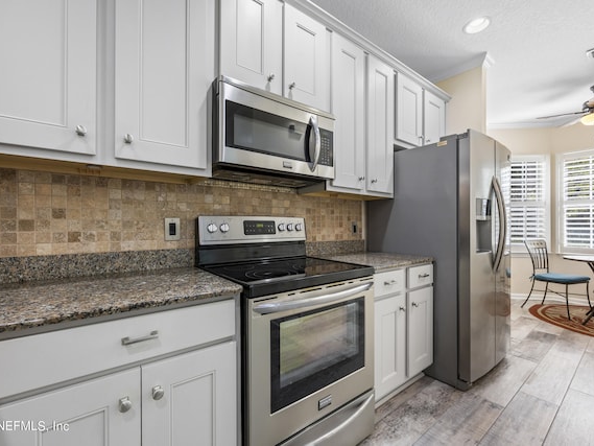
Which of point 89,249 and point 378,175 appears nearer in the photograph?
point 89,249

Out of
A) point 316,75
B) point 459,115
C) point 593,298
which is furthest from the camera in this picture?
point 593,298

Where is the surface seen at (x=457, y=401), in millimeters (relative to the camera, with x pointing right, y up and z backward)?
(1041, -1159, -1924)

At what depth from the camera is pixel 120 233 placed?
1412mm

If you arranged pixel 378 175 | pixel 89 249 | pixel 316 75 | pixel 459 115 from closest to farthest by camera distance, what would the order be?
pixel 89 249
pixel 316 75
pixel 378 175
pixel 459 115

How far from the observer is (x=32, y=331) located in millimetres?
763

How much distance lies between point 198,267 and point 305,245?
81 centimetres

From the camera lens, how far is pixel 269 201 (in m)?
1.99

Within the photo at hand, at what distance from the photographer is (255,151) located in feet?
4.84

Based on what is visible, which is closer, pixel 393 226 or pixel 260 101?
pixel 260 101

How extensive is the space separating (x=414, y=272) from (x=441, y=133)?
1.64m

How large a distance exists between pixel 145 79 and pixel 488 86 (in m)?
3.62

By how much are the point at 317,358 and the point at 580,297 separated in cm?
496

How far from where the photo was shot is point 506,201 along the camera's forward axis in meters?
2.40

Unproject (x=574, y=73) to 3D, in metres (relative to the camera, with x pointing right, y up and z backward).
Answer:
(2.82, 1.52, -3.05)

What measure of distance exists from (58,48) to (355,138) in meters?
1.65

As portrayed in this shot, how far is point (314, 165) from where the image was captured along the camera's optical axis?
5.62ft

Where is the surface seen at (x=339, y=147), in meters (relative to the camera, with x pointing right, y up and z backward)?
(0.29, 0.51, -1.98)

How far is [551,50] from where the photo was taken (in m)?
2.63

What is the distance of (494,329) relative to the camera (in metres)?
2.27

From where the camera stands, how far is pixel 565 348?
2.76 metres

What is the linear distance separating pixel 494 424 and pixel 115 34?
2.71 m
